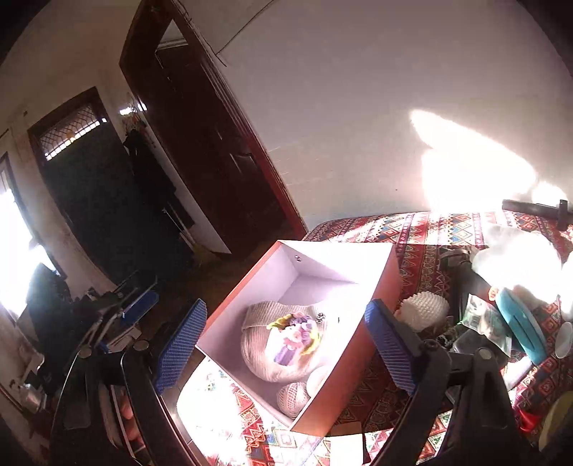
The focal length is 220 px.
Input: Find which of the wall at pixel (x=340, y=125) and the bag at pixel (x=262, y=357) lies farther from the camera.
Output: The wall is more distant.
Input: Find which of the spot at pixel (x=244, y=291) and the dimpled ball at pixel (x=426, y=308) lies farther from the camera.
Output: The spot at pixel (x=244, y=291) is more distant.
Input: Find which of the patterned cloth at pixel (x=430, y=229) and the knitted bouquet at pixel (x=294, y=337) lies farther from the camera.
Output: The patterned cloth is more distant.
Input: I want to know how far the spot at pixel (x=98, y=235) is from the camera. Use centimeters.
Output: 129.3 centimeters.
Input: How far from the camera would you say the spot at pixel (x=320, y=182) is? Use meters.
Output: Somewhere near 0.790 meters.
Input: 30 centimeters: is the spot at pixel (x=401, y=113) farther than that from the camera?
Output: yes
